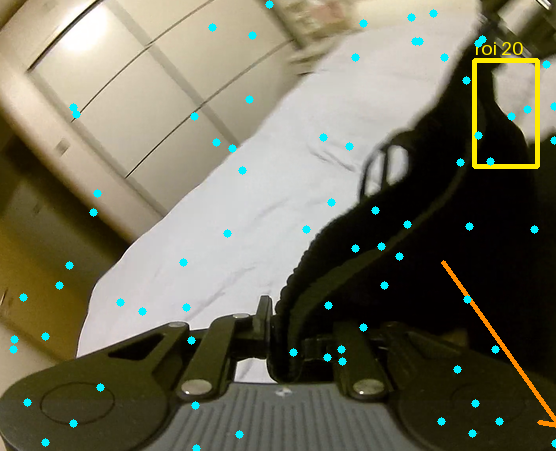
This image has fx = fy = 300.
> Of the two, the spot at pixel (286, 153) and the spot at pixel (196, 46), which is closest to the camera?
The spot at pixel (286, 153)
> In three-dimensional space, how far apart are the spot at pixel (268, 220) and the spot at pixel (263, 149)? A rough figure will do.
36 cm
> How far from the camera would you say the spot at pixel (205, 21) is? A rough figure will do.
191 cm
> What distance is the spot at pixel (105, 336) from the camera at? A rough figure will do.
71 cm
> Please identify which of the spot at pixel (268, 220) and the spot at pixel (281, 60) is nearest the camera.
The spot at pixel (268, 220)
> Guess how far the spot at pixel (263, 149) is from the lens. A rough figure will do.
91 cm
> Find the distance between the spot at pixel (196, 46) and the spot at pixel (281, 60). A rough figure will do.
74 cm
